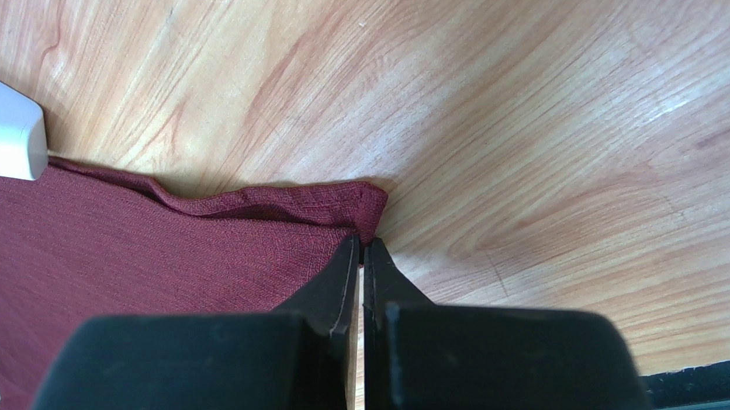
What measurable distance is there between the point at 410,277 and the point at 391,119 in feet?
0.213

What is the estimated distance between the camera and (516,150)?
0.115 meters

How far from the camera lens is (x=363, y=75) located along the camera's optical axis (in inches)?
4.78

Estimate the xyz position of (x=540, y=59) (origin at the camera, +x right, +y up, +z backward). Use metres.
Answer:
(0.048, 0.039, -0.102)

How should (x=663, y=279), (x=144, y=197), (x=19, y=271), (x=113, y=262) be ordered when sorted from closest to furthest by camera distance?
(x=663, y=279)
(x=144, y=197)
(x=113, y=262)
(x=19, y=271)

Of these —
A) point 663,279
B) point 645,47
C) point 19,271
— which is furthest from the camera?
point 19,271

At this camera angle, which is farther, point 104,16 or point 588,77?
point 104,16

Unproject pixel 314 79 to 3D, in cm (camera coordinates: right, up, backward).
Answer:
(-1.7, 4.3, -12.8)

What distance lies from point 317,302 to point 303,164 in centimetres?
7.4

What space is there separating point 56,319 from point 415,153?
339 millimetres

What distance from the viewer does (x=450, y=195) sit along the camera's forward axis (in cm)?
13.0

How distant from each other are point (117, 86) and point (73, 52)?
0.99 inches

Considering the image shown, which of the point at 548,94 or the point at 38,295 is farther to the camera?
the point at 38,295

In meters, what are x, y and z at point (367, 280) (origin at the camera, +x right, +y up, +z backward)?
(0.001, -0.021, -0.105)

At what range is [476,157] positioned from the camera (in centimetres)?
12.1

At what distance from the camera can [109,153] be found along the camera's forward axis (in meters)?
0.186

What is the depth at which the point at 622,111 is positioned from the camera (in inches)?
3.95

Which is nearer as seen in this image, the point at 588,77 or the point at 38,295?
the point at 588,77

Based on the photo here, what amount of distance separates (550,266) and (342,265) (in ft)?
0.236

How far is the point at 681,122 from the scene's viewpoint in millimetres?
97

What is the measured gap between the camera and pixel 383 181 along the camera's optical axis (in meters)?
0.137

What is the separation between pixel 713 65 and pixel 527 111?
4.1cm

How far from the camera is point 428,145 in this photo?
125 millimetres
